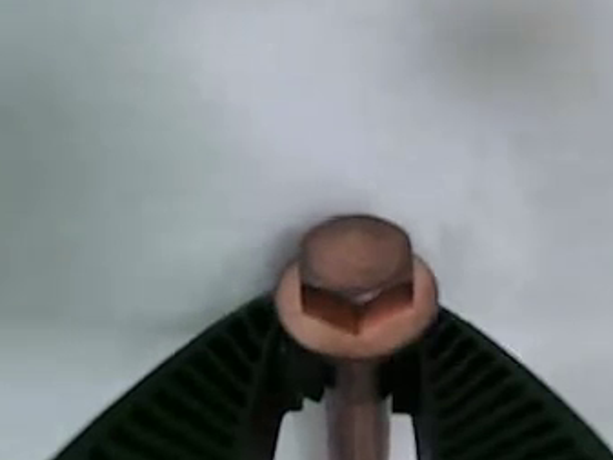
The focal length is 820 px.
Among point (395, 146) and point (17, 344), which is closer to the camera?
point (395, 146)

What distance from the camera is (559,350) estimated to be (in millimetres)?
135

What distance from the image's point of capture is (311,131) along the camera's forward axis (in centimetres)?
11.0

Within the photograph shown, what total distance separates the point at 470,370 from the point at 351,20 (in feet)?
0.16

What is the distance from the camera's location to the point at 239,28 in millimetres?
101

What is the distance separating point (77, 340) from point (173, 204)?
3.1 centimetres

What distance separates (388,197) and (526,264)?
0.03 metres

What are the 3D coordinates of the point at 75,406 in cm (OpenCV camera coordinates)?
(-3.8, 2.9, 14.3)

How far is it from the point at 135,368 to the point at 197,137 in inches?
1.79

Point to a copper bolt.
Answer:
(355,286)

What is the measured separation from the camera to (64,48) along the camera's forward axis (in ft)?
0.34

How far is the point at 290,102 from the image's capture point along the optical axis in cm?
10.7

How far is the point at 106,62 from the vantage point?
0.10 m

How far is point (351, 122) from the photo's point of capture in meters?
0.11

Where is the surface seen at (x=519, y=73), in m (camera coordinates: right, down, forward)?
(0.028, -0.020, 0.104)

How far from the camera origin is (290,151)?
0.11 metres
